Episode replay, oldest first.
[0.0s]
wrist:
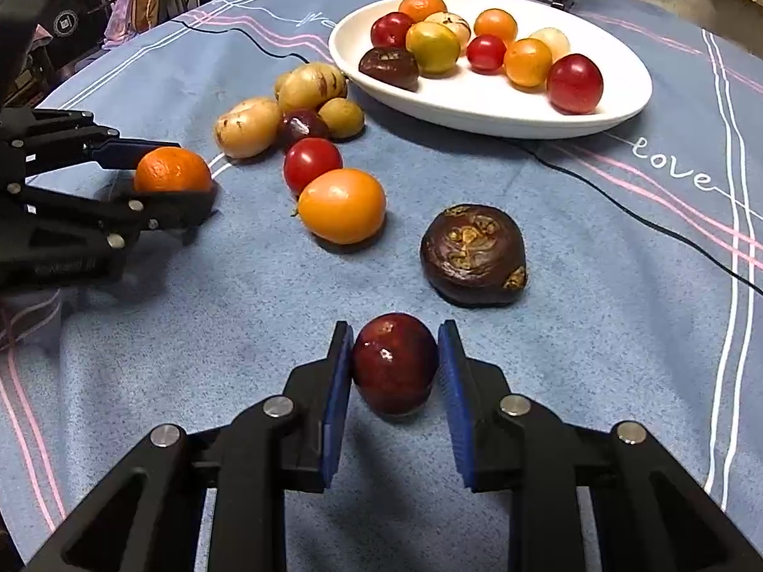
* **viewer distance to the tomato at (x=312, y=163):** 0.19 m
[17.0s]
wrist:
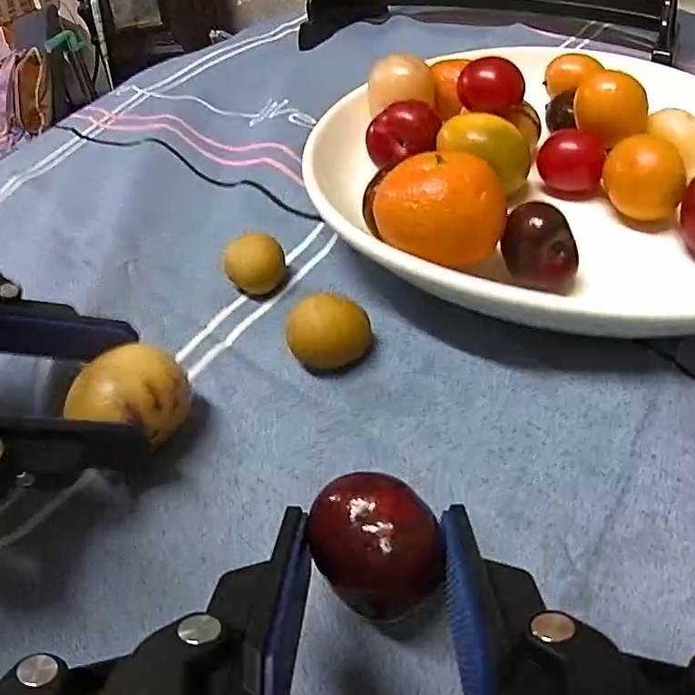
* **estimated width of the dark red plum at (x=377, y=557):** 0.03 m
